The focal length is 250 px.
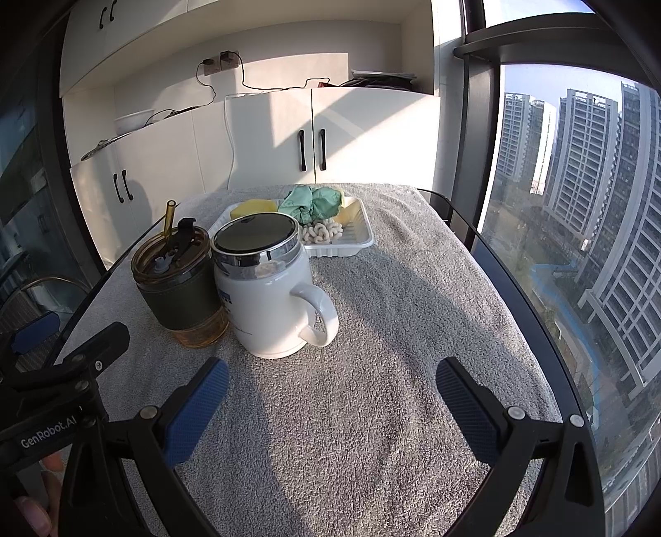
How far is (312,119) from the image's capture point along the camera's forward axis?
0.618m

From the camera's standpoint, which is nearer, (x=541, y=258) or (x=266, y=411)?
(x=266, y=411)

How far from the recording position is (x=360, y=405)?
20.2 centimetres

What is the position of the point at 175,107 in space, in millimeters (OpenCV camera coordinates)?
(-758, -873, 819)

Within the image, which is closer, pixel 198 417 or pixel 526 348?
pixel 198 417

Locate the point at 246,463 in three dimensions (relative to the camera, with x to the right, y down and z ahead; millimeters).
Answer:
(-68, 142, 159)

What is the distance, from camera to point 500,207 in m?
0.698

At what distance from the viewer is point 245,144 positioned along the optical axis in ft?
2.159

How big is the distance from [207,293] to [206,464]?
155mm

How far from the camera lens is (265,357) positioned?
0.239 meters

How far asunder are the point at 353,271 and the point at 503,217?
721 mm

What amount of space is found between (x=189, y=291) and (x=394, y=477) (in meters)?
0.229

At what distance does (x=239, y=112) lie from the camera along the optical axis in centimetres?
58.8

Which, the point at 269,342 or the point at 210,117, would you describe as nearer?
the point at 269,342

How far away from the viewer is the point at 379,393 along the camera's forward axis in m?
0.210

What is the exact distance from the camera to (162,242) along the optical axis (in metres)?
0.218

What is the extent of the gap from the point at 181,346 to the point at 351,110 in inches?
28.09

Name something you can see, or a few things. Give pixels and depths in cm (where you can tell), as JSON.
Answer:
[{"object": "white tray", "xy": [355, 242]}, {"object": "yellow sponge", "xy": [252, 207], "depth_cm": 40.8}, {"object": "knotted white rope", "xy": [322, 234]}, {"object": "crumpled green cloth", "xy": [314, 203], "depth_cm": 37.7}]
